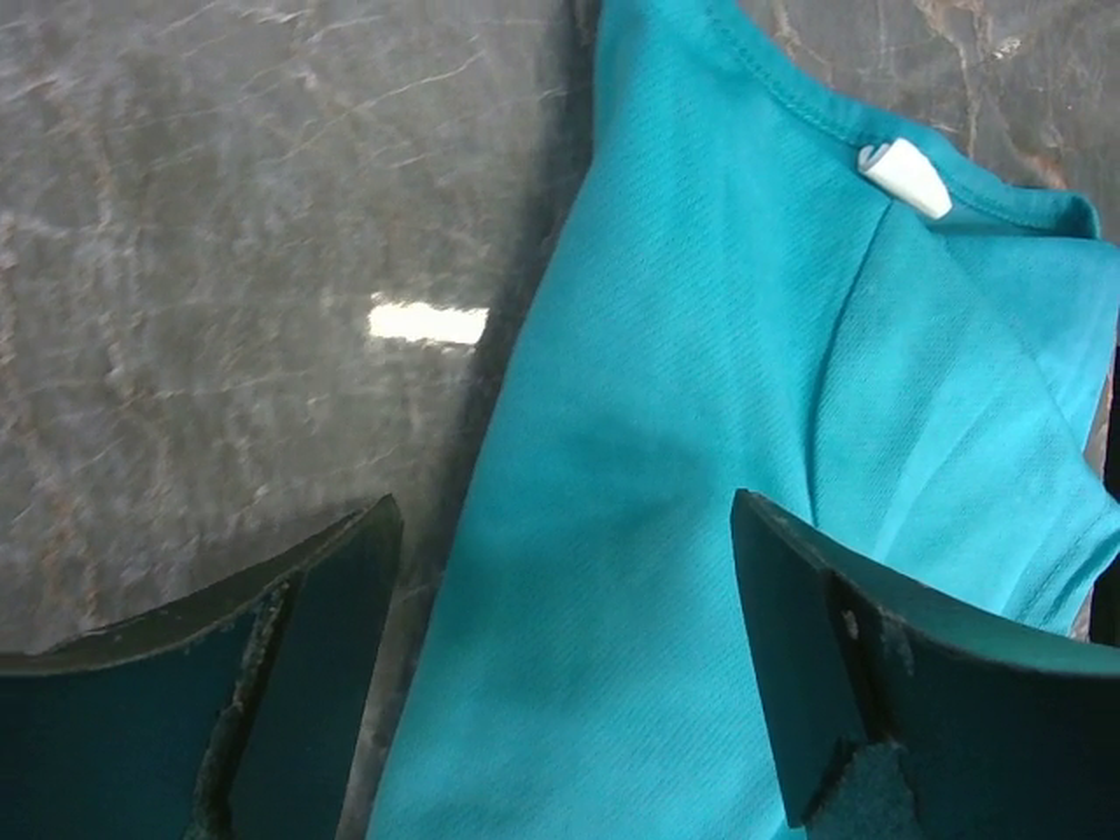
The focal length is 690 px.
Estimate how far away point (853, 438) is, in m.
0.181
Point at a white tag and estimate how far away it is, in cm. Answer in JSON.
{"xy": [896, 165], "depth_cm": 18.7}
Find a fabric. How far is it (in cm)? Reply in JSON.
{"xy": [748, 322], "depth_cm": 16.0}
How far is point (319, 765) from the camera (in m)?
0.102
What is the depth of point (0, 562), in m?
0.126
